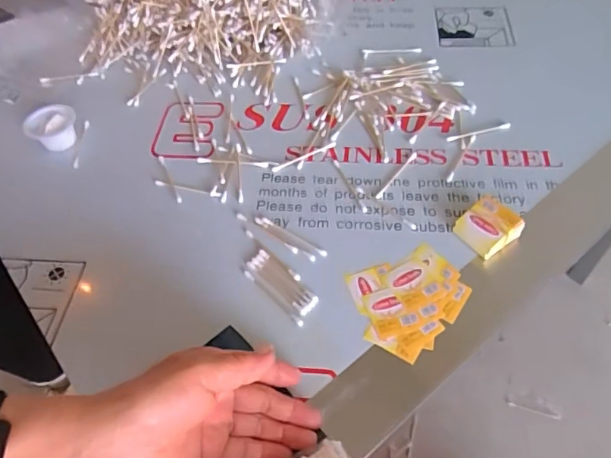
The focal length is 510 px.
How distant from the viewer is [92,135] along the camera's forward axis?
0.574 meters

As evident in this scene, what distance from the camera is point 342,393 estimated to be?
0.383m

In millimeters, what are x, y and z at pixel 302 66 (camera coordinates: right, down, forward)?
(-3, -198, 617)

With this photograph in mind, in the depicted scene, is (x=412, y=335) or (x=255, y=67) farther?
(x=255, y=67)

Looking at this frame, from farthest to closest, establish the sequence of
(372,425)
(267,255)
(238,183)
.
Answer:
(238,183) > (267,255) > (372,425)

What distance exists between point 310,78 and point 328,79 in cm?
2.7

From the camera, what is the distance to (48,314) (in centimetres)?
44.0

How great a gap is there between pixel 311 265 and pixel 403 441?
482mm

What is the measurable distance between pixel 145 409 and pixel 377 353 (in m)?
0.191

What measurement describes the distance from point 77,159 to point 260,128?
0.658ft

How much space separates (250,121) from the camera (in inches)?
22.68

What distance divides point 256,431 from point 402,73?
1.434 feet

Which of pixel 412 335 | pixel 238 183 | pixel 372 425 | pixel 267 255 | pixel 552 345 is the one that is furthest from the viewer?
pixel 552 345

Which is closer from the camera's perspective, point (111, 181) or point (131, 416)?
point (131, 416)

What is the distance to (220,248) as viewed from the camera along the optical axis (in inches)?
18.41

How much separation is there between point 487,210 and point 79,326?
0.366 meters

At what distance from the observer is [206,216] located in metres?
0.493

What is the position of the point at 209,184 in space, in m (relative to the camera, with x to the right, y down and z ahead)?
(-0.097, -0.045, 0.512)

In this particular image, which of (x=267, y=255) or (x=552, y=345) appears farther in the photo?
(x=552, y=345)

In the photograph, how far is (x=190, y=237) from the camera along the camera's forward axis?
478mm

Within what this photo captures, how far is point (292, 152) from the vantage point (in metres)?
0.538

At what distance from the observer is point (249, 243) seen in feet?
1.542

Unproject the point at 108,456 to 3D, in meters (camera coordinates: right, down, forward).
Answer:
(-0.105, 0.121, 0.270)
